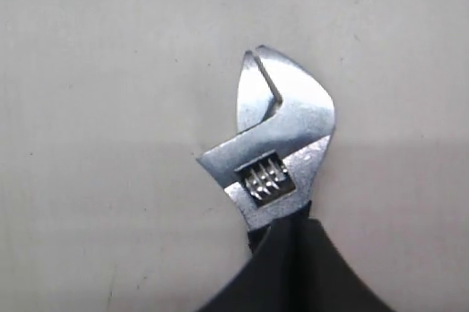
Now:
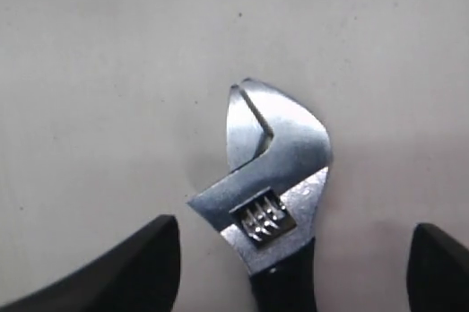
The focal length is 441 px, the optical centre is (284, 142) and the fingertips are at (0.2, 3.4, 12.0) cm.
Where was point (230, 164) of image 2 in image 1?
[239, 126]
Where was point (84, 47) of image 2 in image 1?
[104, 1]
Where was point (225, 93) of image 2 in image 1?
[239, 61]
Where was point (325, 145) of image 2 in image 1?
[329, 114]
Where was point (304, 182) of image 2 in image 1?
[307, 148]
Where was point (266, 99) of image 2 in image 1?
[278, 67]
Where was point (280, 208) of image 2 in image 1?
[282, 171]
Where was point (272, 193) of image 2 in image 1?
[276, 156]
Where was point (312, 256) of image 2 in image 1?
[307, 222]
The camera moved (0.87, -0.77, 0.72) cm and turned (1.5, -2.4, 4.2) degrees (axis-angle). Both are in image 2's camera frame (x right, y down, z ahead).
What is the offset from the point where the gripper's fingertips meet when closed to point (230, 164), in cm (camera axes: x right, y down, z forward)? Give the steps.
Match in image 1: (239, 126)
Lens distortion: small
Without the rotation = (239, 126) rotated by (-1.5, 2.4, -4.2) degrees = (257, 140)
Disparity in x = 257 - 230 = 27 px
Pixels from centre = 257 - 284 = -27 px
Depth = (focal length * move right - pixels from centre * move ahead) / disparity = (441 * 0.87 - (-27) * 0.72) / 27 = (383.67 - (-19.44)) / 27 = 403.11 / 27 = 14.9 cm
Right of the camera = (x - centre x) * depth / focal length = (230 - 284) * 14.9 / 441 = -1.8 cm
Down from the camera = (y - centre y) * depth / focal length = (164 - 142) * 14.9 / 441 = 0.7 cm
Offset = (right, down, depth) - fingertips = (-1.8, 0.7, 14.9) - (0.2, 3.4, 12.0) = (-2.0, -2.7, 2.9) cm
Would closing now pinch that exact spot? no
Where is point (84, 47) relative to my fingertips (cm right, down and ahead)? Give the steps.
Match in image 1: (104, 1)
Lens distortion: small
Without the rotation = (104, 1) rotated by (-1.5, 2.4, -4.2) degrees = (117, 28)
Disparity in x = 117 - 84 = 33 px
Pixels from centre = 117 - 284 = -167 px
Depth = (focal length * move right - pixels from centre * move ahead) / disparity = (441 * 0.87 - (-167) * 0.72) / 33 = (383.67 - (-120.24)) / 33 = 503.91 / 33 = 15.3 cm
Right of the camera = (x - centre x) * depth / focal length = (84 - 284) * 15.3 / 441 = -6.9 cm
Down from the camera = (y - centre y) * depth / focal length = (47 - 142) * 15.3 / 441 = -3.3 cm
Offset = (right, down, depth) - fingertips = (-6.9, -3.3, 15.3) - (0.2, 3.4, 12.0) = (-7.1, -6.7, 3.3) cm
Would closing now pinch that exact spot? no
